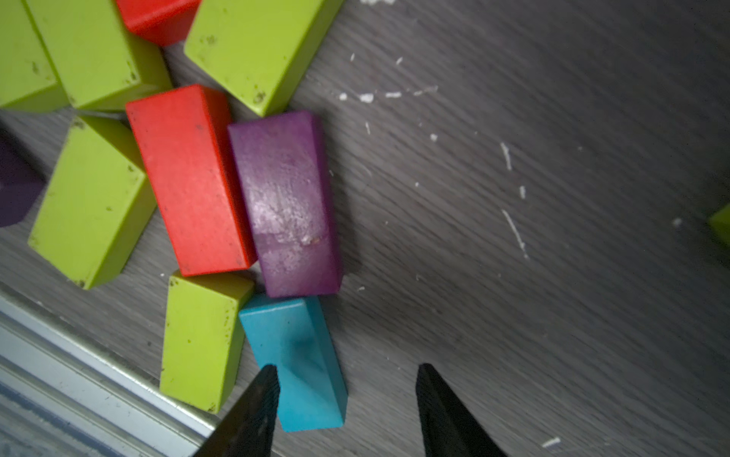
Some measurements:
How broad is the purple block near (289, 205)? A rough figure will do.
3 cm

please estimate depth for the red block near (189, 178)
[1] 3 cm
[2] 9 cm
[3] 5 cm
[2] 9 cm

Give the 3D distance separating the red block near (189, 178) and the teal block near (294, 356).
[1] 2 cm
[2] 4 cm
[3] 7 cm
[3] 7 cm

